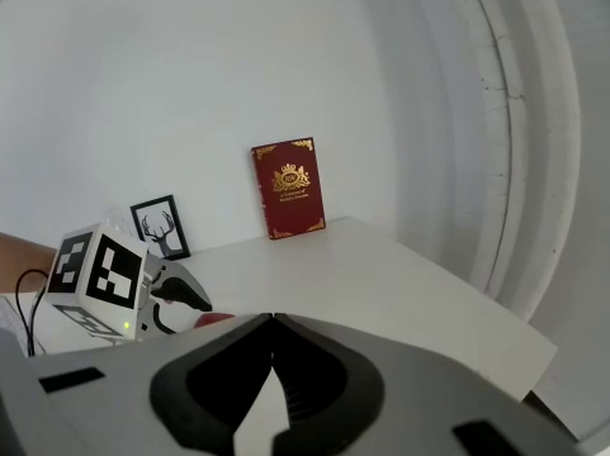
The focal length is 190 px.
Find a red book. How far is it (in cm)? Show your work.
Location: (288, 176)
Edge pixels: (261, 193), (319, 183)
Apparent size = sqrt((319 - 261)**2 + (193 - 183)**2) = 59 px
Actual size ~ 17.0 cm
Depth = focal length * actual size / apparent size = 190 * 17.0 / 59 = 54.7 cm
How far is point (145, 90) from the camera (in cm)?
44.6
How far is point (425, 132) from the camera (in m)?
0.59
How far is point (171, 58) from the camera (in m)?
0.43
